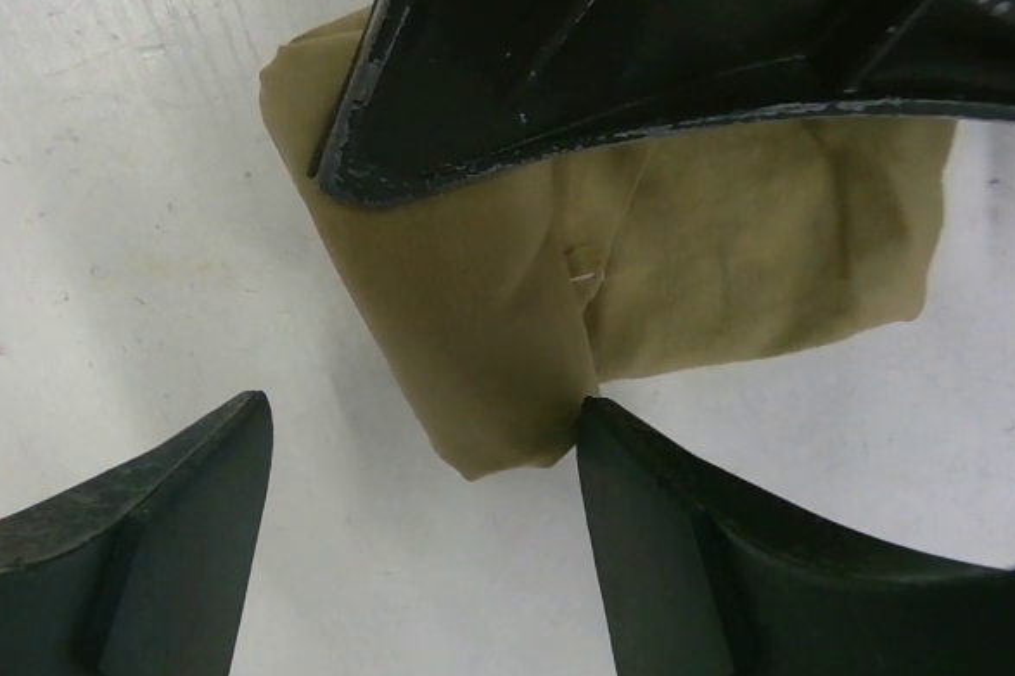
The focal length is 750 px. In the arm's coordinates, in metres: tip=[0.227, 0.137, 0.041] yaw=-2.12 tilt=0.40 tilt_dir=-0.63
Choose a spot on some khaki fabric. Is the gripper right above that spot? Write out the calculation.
Khaki fabric: pixel (725, 244)
Going straight down, the gripper lands at: (421, 391)
Offset right in the picture ~ 0.067 m
Offset up in the picture ~ 0.025 m
Picture right, in the arm's axes = (cos(yaw), sin(yaw)) = (cos(-2.12), sin(-2.12)) = (-0.522, -0.853)
Picture up, in the arm's axes = (-sin(yaw), cos(yaw)) = (0.853, -0.522)
Move = offset right * picture right + offset up * picture up = 0.067 * (-0.522, -0.853) + 0.025 * (0.853, -0.522) = (-0.014, -0.070) m
New position = tip + move = (0.227, 0.137) + (-0.014, -0.070) = (0.213, 0.067) m
Length of the move = sqrt((-0.014)**2 + (-0.070)**2) = 0.071 m
Lined up (within 0.02 m)? 0.071 >= 0.02, so no
